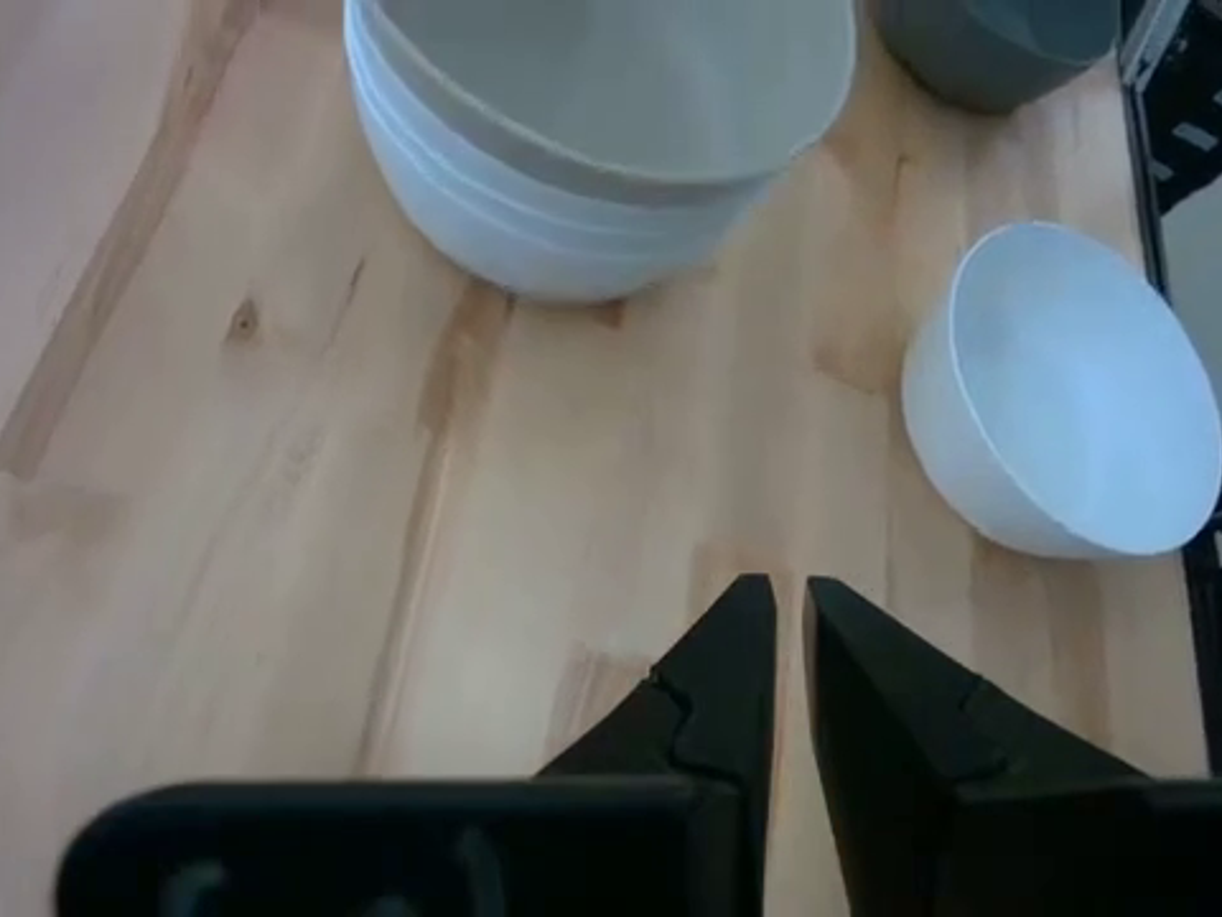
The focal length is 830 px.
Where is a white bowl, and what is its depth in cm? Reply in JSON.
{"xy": [1055, 385], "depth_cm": 42.8}
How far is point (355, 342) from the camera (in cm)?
28.9
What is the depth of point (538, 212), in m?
0.247
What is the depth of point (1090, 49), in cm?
48.1
